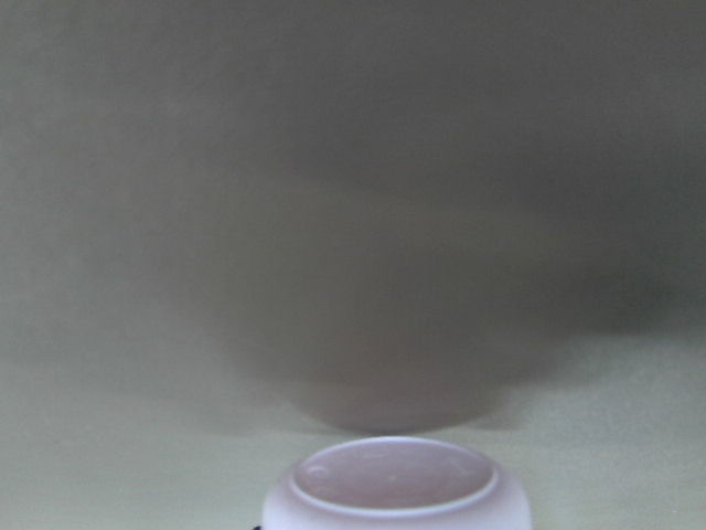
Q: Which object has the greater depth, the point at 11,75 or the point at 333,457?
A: The point at 333,457
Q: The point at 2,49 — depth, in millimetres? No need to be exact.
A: 95 millimetres
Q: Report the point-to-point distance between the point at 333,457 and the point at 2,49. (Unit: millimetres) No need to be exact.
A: 125 millimetres
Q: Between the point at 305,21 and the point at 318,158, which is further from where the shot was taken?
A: The point at 318,158
